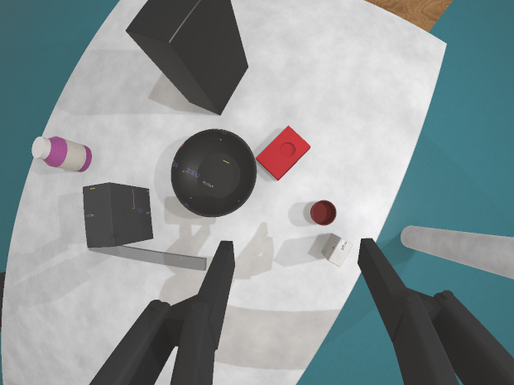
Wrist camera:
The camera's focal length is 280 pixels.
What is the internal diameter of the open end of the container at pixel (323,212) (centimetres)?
Around 2.9 cm
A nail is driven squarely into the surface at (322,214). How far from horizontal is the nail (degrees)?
Around 90 deg
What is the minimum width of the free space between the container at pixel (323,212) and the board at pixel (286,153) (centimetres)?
Around 5.4 cm
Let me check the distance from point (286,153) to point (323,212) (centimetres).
Around 9.0 cm
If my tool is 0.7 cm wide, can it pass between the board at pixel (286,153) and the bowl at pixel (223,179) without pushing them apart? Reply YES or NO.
NO
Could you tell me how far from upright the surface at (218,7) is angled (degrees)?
Around 0 deg
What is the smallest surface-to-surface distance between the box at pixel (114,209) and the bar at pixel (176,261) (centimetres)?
Around 1.0 cm
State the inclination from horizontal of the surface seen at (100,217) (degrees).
Around 0 deg
